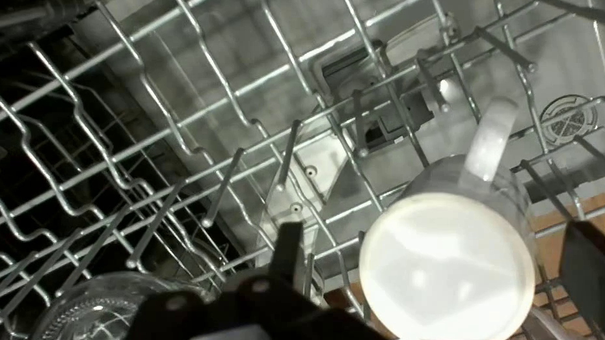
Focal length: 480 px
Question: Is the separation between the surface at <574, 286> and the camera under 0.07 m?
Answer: no

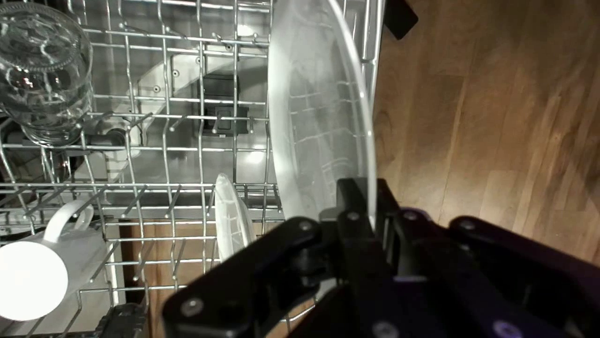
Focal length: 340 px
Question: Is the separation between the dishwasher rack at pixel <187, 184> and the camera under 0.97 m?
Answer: yes

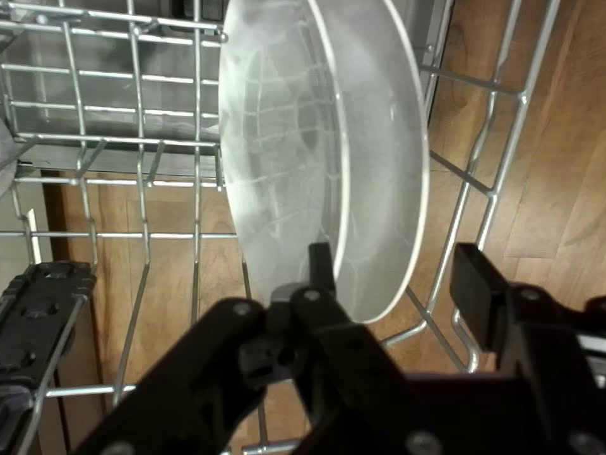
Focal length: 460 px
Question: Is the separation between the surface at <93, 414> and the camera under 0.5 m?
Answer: no

